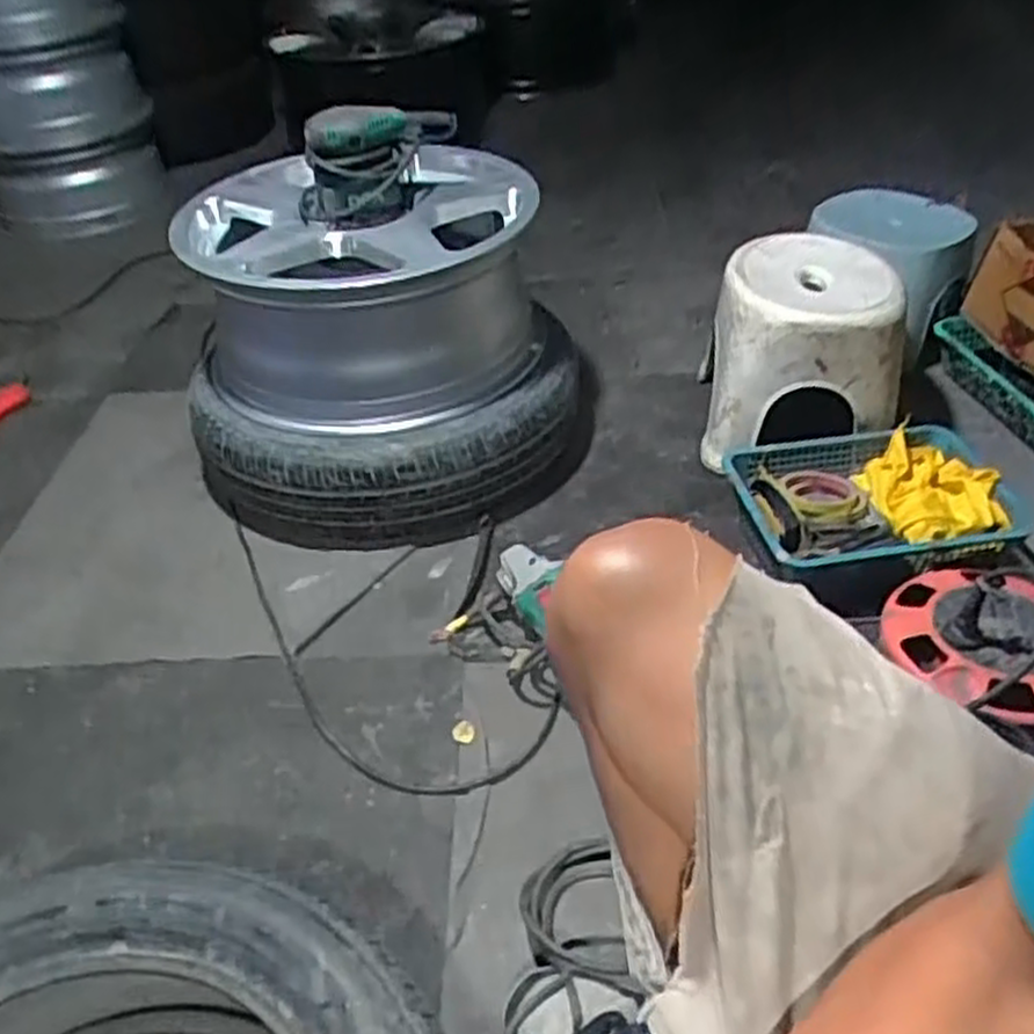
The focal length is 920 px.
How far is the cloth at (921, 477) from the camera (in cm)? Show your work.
Endpoints: (871, 459), (1008, 527)
True size ≈ 18.3 cm
Apparent size = √((1008 − 871)² + (527 − 459)²) = 153 px
Depth = focal length × true size ÷ apparent size = 920 × 18.3 ÷ 153 = 110.0 cm
